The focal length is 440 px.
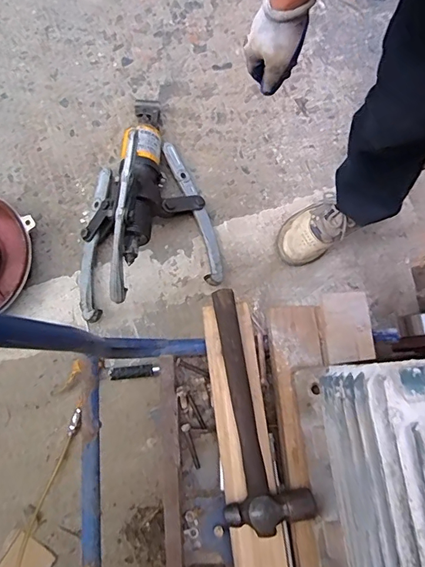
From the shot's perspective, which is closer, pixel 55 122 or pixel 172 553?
pixel 172 553

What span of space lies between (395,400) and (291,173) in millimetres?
777

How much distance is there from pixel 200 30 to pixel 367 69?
455 millimetres

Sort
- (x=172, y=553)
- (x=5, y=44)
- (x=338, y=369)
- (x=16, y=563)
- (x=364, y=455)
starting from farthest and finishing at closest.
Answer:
(x=5, y=44)
(x=16, y=563)
(x=172, y=553)
(x=338, y=369)
(x=364, y=455)

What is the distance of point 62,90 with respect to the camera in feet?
3.541

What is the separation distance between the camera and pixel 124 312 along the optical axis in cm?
103.6

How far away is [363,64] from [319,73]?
118mm

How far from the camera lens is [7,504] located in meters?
0.905

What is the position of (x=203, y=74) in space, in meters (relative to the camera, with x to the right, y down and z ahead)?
(-0.025, -0.552, 1.134)

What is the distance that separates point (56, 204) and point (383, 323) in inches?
33.41

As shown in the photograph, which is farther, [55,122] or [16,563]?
[55,122]

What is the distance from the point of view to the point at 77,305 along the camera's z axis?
102.4cm

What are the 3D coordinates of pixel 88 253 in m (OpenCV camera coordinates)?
(-0.283, -0.070, 1.003)

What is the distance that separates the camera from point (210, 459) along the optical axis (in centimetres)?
77.3

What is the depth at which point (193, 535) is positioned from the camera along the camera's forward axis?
73.7cm

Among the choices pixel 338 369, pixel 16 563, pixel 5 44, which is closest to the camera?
pixel 338 369

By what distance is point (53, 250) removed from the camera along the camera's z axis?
3.368 feet

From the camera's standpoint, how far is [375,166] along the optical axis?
2.447 ft

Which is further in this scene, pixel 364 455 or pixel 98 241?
pixel 98 241

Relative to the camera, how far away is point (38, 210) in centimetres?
103.0

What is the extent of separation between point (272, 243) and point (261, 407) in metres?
0.462

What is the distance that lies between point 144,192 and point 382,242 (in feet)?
2.016

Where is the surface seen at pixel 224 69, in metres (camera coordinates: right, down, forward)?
(0.033, -0.569, 1.137)
